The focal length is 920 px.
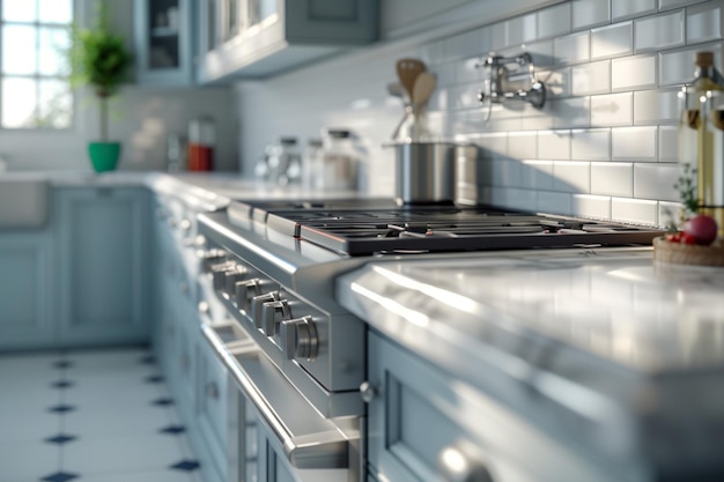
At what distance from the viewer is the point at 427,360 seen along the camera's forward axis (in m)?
0.92

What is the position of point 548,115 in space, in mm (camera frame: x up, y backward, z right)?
(279, -2023, 413)

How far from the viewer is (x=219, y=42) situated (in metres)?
4.16

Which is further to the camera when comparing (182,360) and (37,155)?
(37,155)

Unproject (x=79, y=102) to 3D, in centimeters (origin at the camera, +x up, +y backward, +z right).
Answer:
(85, -558, -172)

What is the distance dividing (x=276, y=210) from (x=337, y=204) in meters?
0.41

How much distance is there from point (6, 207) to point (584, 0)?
3.49 metres

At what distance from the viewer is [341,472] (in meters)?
1.21

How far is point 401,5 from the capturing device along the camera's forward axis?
2703 mm

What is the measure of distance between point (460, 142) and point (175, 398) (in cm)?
183

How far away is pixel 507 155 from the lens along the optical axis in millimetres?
2229

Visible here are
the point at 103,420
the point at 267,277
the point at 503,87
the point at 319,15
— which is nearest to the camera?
the point at 267,277

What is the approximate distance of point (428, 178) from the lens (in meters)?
2.33

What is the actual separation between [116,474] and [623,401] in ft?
8.89

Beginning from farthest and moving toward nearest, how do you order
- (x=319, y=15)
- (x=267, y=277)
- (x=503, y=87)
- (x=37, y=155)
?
(x=37, y=155) → (x=319, y=15) → (x=503, y=87) → (x=267, y=277)

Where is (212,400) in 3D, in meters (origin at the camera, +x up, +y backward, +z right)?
(-0.47, -2.69, -0.44)

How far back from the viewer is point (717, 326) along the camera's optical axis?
760 millimetres

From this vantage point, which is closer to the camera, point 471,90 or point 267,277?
point 267,277

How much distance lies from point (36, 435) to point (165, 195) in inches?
44.8

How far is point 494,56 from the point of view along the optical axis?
2.13m

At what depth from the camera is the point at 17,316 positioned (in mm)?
4680

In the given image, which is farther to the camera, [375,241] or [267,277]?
[267,277]

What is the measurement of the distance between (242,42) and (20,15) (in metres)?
2.66
